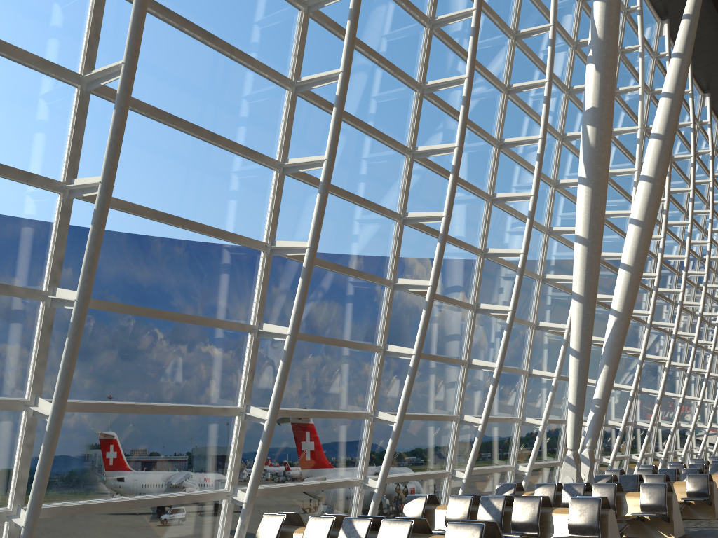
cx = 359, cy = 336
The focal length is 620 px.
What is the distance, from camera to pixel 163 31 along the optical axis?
698 cm

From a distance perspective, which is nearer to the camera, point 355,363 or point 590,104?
point 355,363

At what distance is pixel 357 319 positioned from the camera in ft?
32.4

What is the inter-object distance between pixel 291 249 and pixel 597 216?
6954 mm

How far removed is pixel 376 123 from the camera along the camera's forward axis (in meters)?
9.76

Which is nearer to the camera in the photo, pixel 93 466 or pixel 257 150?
pixel 93 466

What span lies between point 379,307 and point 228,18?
4.76 metres

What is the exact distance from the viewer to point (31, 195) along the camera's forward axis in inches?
241

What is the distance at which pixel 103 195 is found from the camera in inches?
225

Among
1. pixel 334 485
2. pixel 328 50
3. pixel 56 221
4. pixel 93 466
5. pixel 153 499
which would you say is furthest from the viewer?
pixel 334 485

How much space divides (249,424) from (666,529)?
692 centimetres

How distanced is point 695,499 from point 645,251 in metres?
5.61

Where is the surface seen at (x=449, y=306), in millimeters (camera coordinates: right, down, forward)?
(1734, -565, 11805)

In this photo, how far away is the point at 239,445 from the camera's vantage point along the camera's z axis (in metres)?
8.25

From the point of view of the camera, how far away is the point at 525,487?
46.1 feet

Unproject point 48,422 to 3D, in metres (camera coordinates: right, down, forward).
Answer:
(-2.94, 0.82, 5.85)

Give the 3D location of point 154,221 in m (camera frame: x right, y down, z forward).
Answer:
(-2.36, -1.32, 7.12)

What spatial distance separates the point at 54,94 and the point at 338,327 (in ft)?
16.1

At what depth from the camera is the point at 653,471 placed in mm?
15891

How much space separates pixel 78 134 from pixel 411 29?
616 centimetres

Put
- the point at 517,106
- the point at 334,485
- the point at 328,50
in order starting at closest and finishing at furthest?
the point at 328,50 < the point at 334,485 < the point at 517,106

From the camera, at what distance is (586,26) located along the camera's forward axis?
15058 millimetres

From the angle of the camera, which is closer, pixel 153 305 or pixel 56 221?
pixel 56 221
